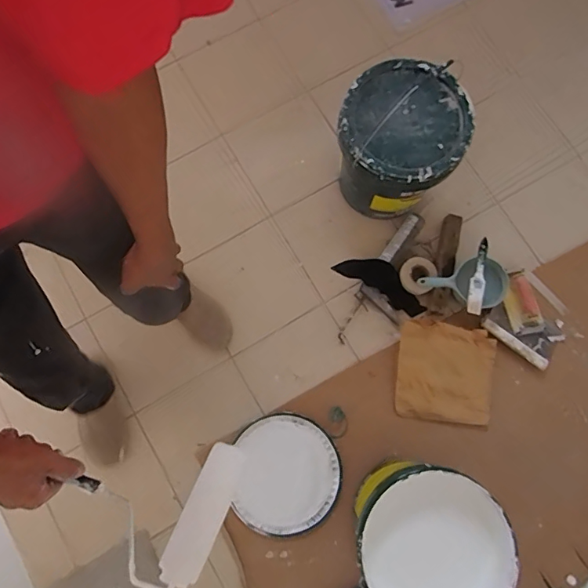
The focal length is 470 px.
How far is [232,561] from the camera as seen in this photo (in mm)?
1253

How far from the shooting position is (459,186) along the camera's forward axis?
1.45m

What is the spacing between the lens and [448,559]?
0.95 meters

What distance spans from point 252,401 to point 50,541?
64.6 cm

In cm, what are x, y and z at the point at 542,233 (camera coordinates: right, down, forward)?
(81.8, -20.0, 155.9)

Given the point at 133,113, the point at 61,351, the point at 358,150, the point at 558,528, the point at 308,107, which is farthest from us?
the point at 308,107

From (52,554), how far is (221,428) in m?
0.55

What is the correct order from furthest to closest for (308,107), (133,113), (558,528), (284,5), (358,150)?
(284,5) → (308,107) → (558,528) → (358,150) → (133,113)

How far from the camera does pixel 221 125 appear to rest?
1541 millimetres

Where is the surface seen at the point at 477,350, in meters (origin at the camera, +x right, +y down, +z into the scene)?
(0.514, 0.157, 1.323)

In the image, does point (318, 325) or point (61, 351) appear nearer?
point (61, 351)

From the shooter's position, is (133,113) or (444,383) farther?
(444,383)

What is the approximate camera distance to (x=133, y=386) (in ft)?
4.44

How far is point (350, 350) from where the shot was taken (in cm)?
134.9

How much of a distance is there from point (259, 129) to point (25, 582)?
4.789 ft

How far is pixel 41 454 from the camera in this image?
533 millimetres

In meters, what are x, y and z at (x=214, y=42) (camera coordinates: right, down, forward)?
(-0.278, -0.878, 1.652)

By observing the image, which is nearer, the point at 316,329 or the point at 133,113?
the point at 133,113

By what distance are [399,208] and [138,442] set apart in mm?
985

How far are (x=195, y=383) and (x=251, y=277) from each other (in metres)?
0.35

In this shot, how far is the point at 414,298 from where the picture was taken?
136.7cm

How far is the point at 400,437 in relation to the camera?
128.1 cm

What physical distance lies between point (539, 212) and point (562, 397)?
61.3 centimetres
